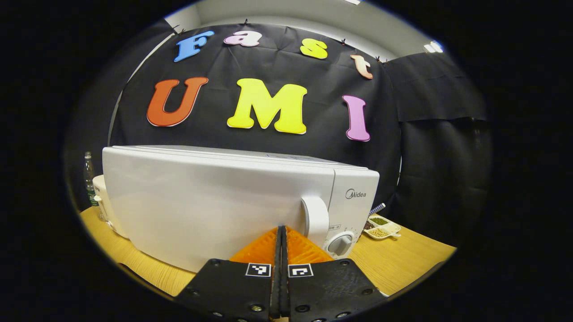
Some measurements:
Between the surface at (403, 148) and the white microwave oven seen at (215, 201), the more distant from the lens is the surface at (403, 148).
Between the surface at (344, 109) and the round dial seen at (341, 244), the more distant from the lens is the surface at (344, 109).
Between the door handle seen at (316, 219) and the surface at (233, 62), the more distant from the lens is the surface at (233, 62).
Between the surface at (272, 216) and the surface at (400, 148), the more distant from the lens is the surface at (400, 148).
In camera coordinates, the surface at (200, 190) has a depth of 11 cm.
